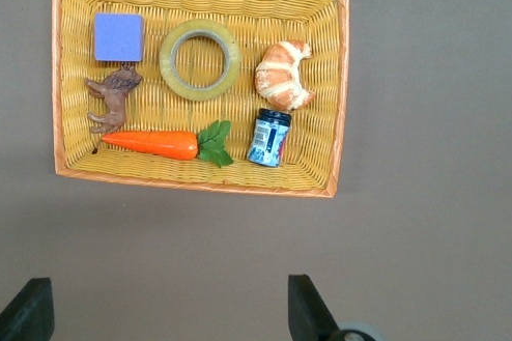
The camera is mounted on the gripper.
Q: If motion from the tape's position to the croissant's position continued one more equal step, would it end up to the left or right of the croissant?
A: right
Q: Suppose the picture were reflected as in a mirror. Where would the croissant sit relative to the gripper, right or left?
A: left
